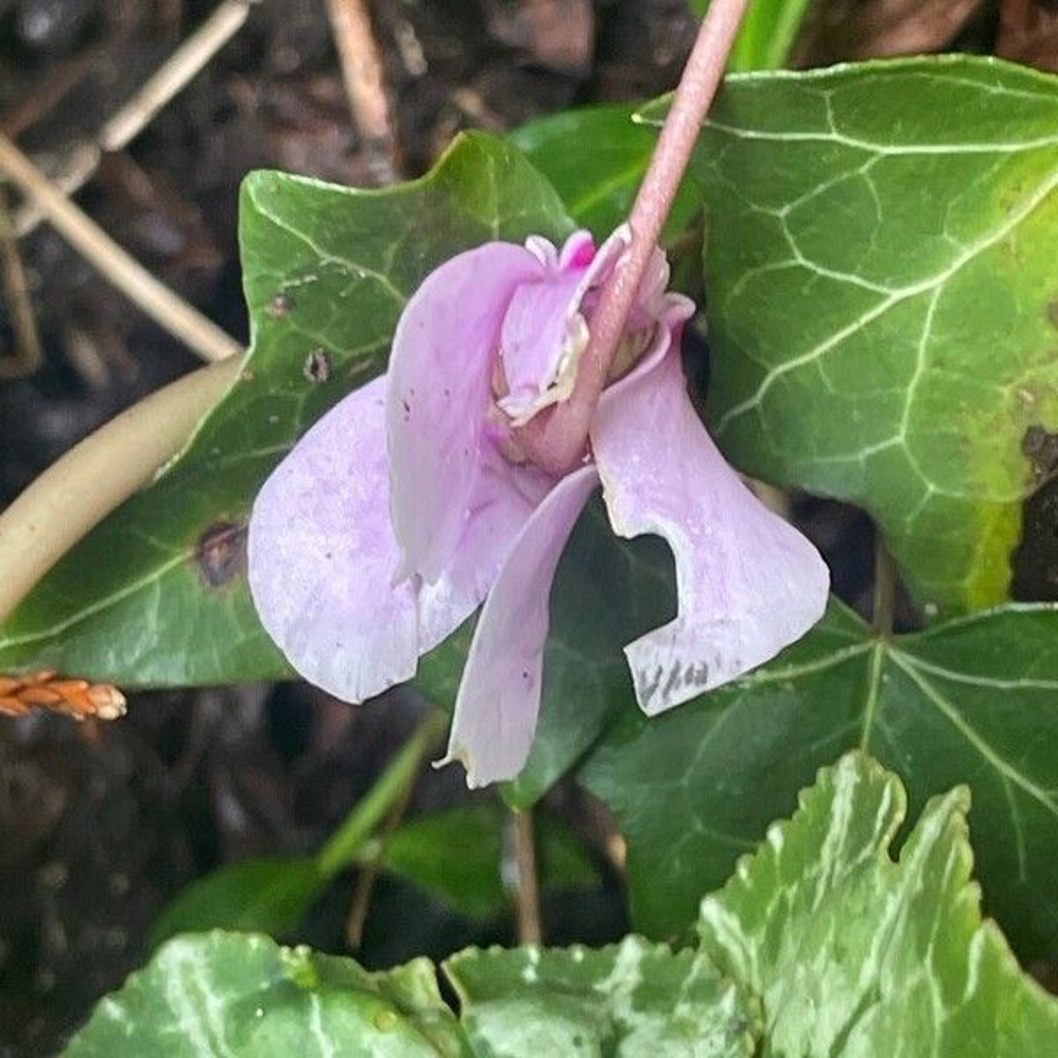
the spot at pixel [297, 882] to the flower petal at [704, 536] straight line (cm) = 8.1
the flower petal at [704, 536] camera range (cm) = 15.4
the spot at pixel [716, 494] observed depth (cm) = 15.7
camera range to the spot at pixel [297, 882] (cm) = 22.3
real distance the spot at pixel [170, 223] to the spot at pixel [394, 803] (cm) = 5.5
the spot at pixel [170, 223] camera distance (cm) = 22.6
